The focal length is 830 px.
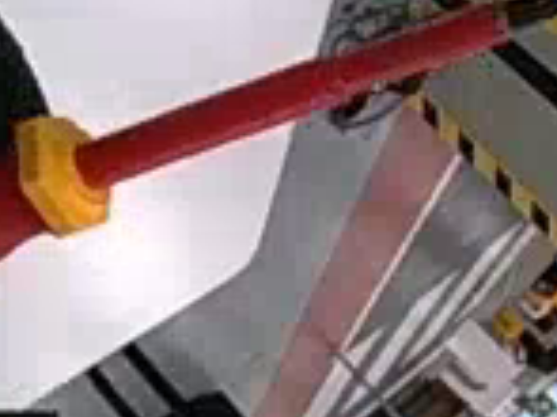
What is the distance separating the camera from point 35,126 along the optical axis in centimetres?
16.6

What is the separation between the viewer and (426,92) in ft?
9.817

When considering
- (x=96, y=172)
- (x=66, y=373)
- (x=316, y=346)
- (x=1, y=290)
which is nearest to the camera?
(x=96, y=172)

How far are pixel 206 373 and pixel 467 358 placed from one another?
21.766 feet

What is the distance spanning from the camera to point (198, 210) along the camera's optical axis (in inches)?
30.88

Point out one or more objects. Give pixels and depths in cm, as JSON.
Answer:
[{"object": "yellow collar", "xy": [62, 180], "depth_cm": 16.3}]

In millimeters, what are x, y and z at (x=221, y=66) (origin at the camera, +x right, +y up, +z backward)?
(-42, 106, -638)

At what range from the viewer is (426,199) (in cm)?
478.4

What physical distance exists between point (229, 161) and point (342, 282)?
13.584 feet

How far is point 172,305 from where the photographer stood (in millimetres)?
900

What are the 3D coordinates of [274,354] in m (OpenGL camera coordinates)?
(-0.019, -0.880, -4.880)

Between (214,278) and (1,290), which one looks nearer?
(1,290)

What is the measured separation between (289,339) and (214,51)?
4.379 m

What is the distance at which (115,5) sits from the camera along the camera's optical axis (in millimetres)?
511

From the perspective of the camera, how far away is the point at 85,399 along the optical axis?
333.7 cm

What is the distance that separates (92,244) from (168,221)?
88 mm

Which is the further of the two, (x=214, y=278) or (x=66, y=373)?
(x=214, y=278)

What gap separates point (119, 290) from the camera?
2.588ft
